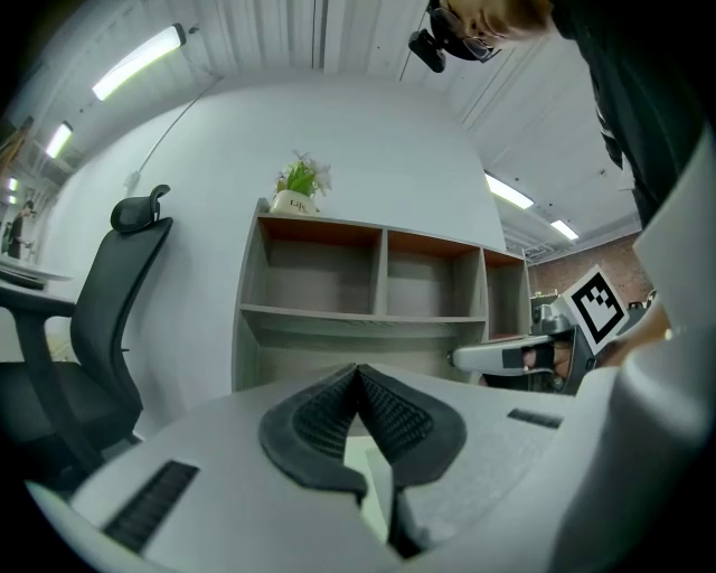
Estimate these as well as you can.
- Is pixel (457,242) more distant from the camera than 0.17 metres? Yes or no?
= Yes.
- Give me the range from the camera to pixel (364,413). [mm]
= 96
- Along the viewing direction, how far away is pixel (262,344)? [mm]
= 419
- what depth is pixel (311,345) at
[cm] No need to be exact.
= 44
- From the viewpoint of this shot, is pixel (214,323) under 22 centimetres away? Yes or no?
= No.
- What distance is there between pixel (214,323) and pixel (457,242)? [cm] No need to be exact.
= 75
